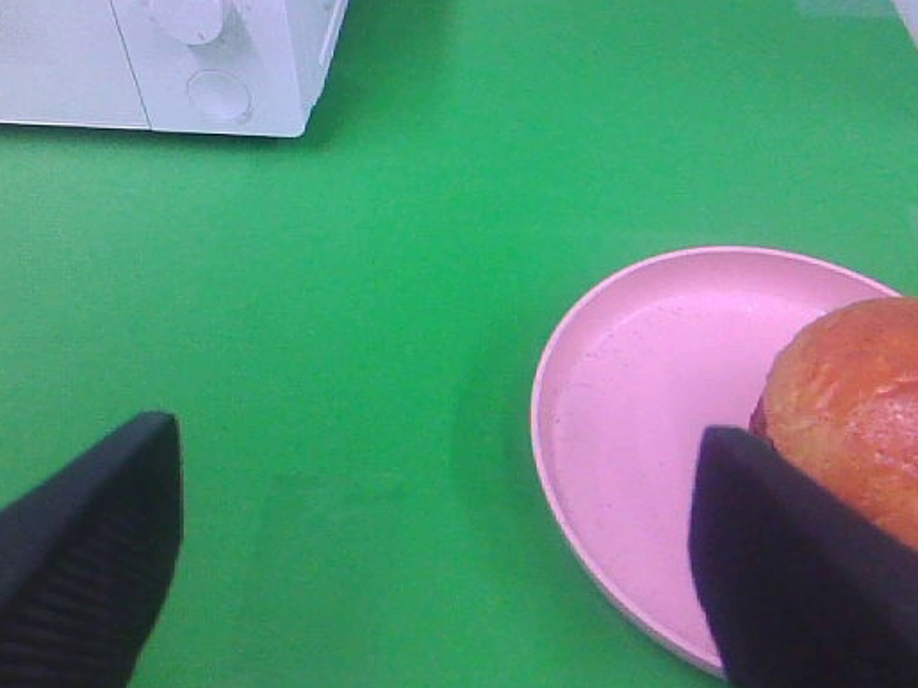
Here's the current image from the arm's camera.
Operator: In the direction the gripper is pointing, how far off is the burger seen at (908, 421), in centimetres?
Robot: Around 15 cm
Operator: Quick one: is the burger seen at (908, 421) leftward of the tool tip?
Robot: No
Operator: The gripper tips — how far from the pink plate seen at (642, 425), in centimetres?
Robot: Around 30 cm
